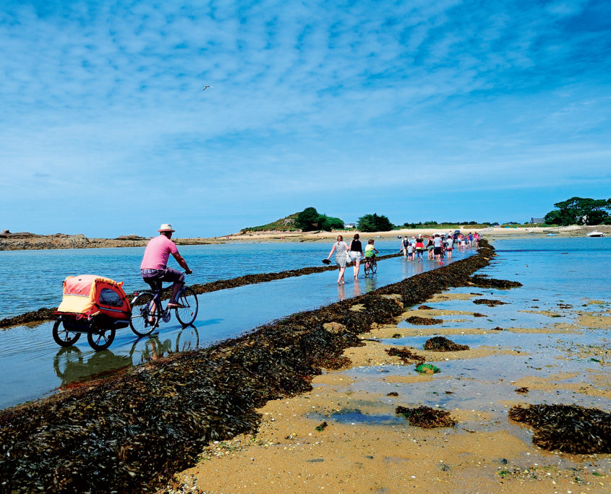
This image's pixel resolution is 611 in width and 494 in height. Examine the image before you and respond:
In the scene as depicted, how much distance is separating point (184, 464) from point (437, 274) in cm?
1561

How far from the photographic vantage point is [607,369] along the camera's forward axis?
18.2 feet

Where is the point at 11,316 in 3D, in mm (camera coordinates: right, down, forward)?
(-9453, 2247, 12133)

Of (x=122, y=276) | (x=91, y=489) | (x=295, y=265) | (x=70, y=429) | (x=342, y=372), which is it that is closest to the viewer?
(x=91, y=489)

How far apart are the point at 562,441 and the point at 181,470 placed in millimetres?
3571

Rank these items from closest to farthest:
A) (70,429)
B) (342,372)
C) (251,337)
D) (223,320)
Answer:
(70,429) → (342,372) → (251,337) → (223,320)

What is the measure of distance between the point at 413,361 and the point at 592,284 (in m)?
12.8

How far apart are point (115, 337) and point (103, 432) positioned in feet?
18.8

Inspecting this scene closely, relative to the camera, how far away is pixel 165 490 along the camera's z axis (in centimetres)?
316

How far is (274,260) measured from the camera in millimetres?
38875

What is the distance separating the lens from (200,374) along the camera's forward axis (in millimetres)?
5367

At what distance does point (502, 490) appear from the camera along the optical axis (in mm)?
2928

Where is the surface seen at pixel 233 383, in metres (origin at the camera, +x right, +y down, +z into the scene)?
(-1.00, 1.91, 5.24)

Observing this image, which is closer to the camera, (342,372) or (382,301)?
(342,372)

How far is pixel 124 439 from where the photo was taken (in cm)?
370

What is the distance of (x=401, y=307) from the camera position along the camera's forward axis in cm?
1098

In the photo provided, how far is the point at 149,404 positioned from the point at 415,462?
3.02 metres

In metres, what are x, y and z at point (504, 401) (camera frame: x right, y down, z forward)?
(2.41, 1.88, 4.57)

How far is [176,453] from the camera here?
11.9ft

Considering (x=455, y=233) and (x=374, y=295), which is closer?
(x=374, y=295)

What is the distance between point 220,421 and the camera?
4.24m

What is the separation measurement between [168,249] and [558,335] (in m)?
8.35
